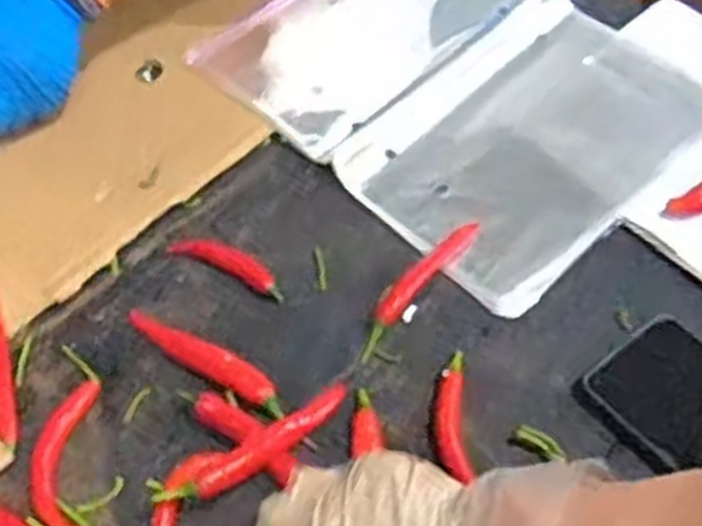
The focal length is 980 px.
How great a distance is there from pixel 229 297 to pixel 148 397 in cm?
8.5

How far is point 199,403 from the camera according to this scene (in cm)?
57.6

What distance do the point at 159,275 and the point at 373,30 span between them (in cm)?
27.5

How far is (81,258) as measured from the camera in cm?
65.2

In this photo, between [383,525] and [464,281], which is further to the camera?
[464,281]

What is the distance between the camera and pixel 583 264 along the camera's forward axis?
2.106ft

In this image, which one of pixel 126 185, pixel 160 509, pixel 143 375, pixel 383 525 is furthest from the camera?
pixel 126 185

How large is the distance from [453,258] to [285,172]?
13.5cm

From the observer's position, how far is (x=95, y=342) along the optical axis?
2.027ft

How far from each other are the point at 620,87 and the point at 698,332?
0.202 meters

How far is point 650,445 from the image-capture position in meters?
0.568

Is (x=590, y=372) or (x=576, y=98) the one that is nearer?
(x=590, y=372)

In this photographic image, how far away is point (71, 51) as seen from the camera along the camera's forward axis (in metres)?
0.676

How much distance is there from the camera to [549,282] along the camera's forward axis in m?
0.636

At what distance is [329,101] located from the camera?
72.8 centimetres

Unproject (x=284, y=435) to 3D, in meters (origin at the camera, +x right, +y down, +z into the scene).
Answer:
(-0.038, 0.099, 0.557)

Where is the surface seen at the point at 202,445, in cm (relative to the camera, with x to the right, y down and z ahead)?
(-8.9, 11.0, 57.7)

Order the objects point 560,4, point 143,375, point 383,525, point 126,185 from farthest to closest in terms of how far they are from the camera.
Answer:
1. point 560,4
2. point 126,185
3. point 143,375
4. point 383,525

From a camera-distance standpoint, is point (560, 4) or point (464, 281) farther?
point (560, 4)

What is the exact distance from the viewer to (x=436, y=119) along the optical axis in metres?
0.719

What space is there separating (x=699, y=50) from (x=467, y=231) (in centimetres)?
22.3

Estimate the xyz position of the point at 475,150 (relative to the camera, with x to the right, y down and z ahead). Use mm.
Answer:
(87, -78, 695)

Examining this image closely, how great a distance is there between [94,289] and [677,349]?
0.370 metres
